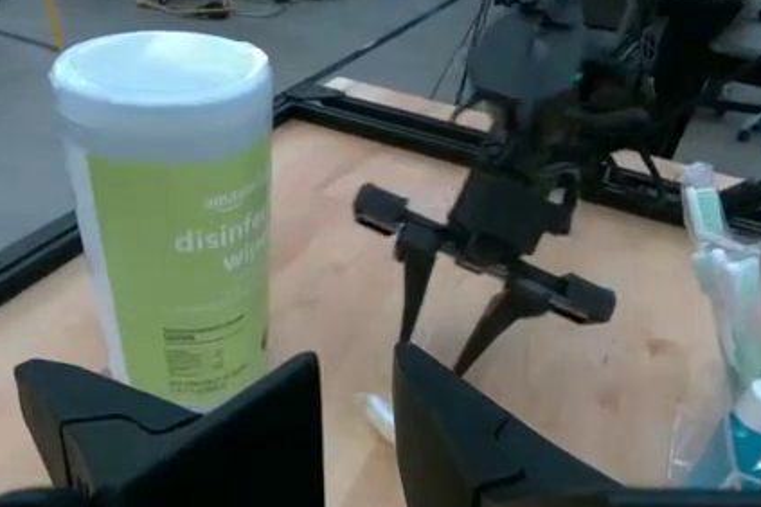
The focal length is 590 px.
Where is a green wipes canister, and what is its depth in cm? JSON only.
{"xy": [164, 92], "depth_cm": 25.5}
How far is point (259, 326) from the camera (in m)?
0.372
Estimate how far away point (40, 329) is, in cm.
43.2
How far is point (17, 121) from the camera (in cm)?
277.7
